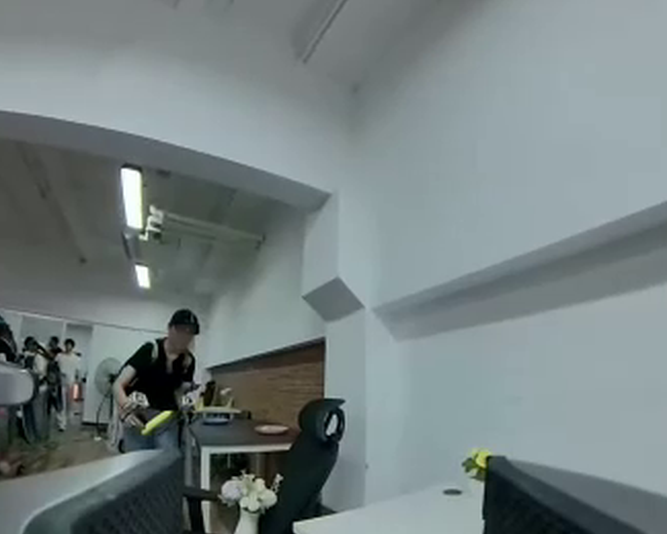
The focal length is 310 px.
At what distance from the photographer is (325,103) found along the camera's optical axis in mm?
1947

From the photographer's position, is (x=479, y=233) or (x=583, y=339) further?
(x=479, y=233)

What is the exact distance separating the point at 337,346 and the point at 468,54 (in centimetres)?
155.2

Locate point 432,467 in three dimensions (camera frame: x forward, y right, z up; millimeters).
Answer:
(1084, 411, -818)

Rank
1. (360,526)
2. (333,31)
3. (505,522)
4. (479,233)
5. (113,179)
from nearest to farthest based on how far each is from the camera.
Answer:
(505,522), (360,526), (479,233), (333,31), (113,179)

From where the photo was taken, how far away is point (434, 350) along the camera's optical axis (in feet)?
4.13

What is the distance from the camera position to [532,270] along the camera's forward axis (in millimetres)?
953

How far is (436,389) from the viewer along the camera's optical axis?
3.917 feet

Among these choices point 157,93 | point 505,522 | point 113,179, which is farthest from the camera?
point 113,179

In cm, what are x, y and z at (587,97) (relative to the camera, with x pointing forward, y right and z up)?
(72.1, 74.5, 52.6)

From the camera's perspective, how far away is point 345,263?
58.34 inches

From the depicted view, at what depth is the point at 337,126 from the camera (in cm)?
193.1

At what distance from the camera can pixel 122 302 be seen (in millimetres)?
5395

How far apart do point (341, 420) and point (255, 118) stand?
61.03 inches

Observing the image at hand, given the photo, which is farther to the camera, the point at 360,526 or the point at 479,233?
the point at 479,233

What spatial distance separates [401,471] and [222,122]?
1.91m

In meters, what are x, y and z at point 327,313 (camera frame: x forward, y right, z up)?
(1.697, -0.034, -0.255)

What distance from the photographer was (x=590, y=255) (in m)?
0.79

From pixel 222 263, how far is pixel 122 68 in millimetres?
3851

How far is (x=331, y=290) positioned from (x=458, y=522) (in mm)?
1133

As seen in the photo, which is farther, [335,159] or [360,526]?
[335,159]

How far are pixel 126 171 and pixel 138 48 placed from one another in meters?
1.42

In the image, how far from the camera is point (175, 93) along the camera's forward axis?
1.40 meters
